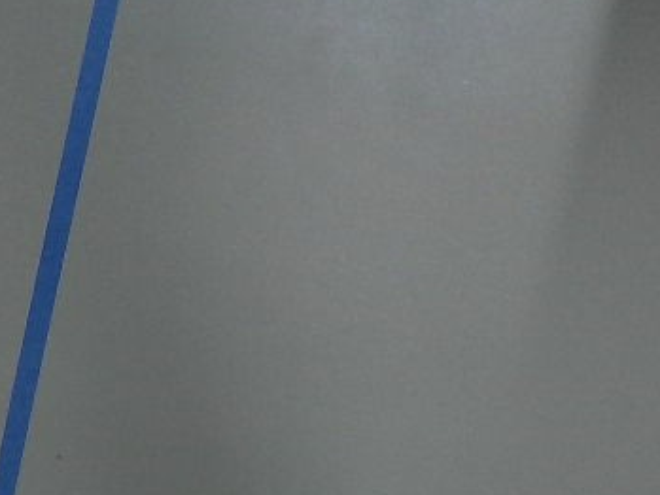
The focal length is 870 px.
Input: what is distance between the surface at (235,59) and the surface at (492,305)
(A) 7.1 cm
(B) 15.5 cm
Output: (B)
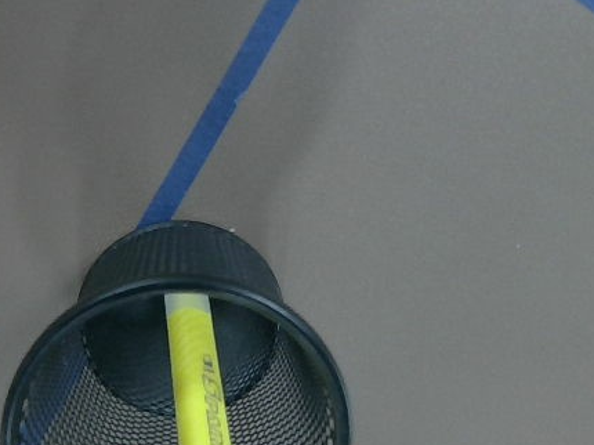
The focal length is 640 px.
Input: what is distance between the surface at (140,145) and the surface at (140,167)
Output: 0.8 cm
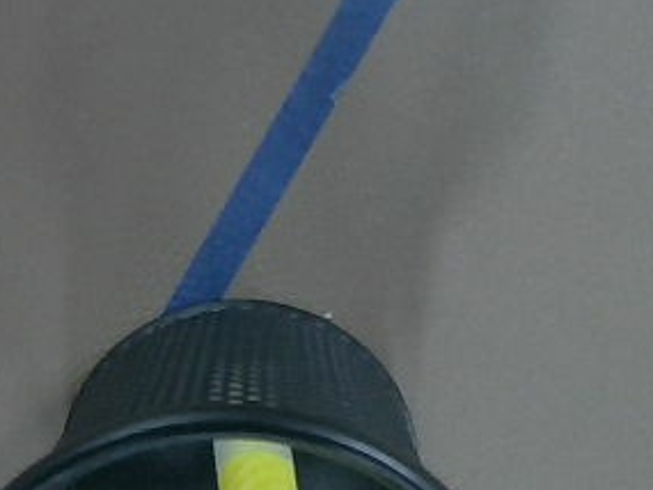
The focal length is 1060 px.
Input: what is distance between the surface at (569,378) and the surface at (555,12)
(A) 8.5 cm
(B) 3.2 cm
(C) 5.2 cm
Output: (A)
